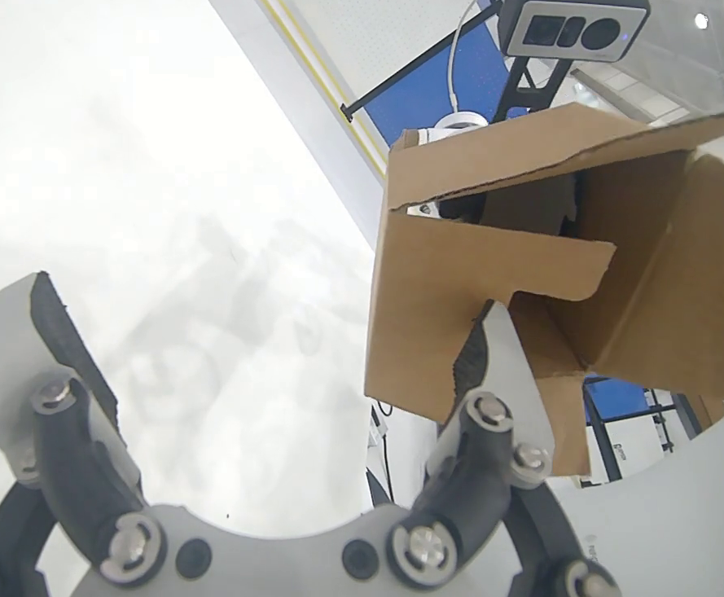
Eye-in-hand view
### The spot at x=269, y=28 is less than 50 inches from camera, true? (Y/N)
N

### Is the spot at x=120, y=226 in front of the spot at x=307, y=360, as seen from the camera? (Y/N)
Y

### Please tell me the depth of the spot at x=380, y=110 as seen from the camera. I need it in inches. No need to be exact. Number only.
115

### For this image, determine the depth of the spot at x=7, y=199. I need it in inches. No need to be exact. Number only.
8

